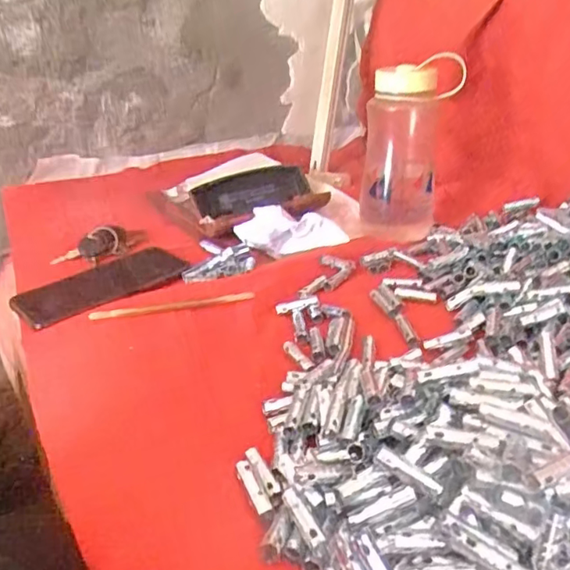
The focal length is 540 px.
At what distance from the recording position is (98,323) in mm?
471

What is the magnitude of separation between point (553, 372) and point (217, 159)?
600 mm

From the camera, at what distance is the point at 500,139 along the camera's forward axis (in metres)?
0.73

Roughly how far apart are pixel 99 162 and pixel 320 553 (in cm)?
62.3

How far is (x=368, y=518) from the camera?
0.30m

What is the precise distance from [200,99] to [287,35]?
170 millimetres

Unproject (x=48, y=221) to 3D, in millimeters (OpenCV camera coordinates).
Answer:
(-317, -85, 727)

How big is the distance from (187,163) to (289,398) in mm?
521

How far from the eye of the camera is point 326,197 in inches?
27.68

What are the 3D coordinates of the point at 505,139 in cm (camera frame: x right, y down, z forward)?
(29.7, -19.6, 73.2)

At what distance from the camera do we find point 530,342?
0.44 m

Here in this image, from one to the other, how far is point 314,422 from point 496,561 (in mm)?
141

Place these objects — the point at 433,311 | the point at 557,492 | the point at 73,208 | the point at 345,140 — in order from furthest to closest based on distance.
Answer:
the point at 345,140 → the point at 73,208 → the point at 433,311 → the point at 557,492

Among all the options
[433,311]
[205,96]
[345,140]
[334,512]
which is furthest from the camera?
[345,140]

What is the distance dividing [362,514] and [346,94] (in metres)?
0.76

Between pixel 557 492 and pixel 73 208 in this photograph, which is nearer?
pixel 557 492

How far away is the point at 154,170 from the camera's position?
799 mm

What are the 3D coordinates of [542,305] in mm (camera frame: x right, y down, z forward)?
(223, 18, 471)

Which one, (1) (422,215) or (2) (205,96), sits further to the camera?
(2) (205,96)

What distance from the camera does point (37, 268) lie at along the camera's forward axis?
2.388ft

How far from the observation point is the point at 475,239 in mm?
599

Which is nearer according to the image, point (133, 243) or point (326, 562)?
point (326, 562)

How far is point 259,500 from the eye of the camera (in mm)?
308
